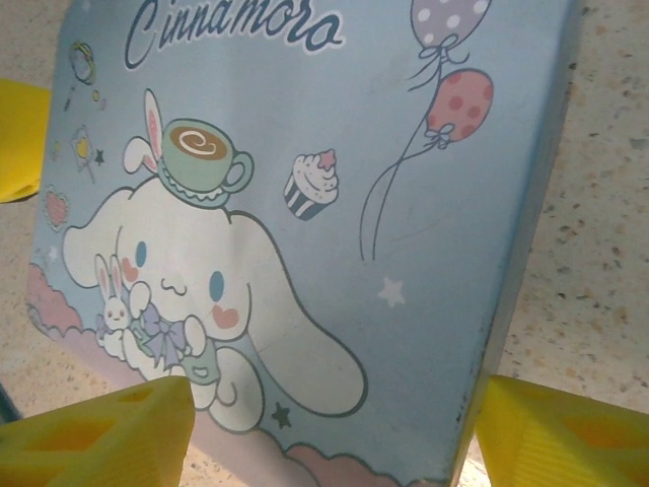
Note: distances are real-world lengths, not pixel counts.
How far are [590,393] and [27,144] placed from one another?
0.768ft

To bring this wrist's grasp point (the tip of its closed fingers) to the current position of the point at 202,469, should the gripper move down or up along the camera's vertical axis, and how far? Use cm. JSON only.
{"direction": "down", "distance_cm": 8.5}

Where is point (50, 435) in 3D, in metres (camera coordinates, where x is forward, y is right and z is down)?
(0.069, -0.048, 0.033)

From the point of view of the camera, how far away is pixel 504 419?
78mm

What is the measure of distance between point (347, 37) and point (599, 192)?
9.3 centimetres

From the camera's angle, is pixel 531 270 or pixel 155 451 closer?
pixel 155 451

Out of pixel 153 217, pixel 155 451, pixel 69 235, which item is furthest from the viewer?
pixel 69 235

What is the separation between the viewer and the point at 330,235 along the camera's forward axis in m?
0.089

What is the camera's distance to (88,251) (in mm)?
138

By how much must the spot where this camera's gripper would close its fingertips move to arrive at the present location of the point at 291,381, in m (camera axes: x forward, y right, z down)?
(0.001, -0.010, -0.003)

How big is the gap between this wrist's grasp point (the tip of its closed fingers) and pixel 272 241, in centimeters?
3.9

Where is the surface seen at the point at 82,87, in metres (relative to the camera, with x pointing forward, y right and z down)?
(0.140, -0.087, -0.057)

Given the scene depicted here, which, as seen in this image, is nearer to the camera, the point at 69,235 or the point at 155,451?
the point at 155,451

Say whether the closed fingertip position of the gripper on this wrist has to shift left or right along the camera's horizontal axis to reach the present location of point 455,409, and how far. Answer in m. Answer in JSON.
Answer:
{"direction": "right", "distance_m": 0.023}

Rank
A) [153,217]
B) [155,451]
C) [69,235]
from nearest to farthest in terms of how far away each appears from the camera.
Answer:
[155,451] < [153,217] < [69,235]

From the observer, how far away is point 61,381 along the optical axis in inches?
11.42

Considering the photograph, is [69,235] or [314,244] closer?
[314,244]

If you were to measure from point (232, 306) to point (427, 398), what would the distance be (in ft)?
0.173

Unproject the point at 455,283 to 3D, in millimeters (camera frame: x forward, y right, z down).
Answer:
(75, 25, 7)

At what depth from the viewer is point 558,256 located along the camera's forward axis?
0.129 metres

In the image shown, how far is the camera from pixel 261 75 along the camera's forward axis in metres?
0.098

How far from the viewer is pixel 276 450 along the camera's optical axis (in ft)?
0.317

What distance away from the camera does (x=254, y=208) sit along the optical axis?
10.0 cm

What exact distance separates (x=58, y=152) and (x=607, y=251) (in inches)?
7.66

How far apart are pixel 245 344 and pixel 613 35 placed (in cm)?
14.4

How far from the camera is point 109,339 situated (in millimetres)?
131

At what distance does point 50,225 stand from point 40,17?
10.83 inches
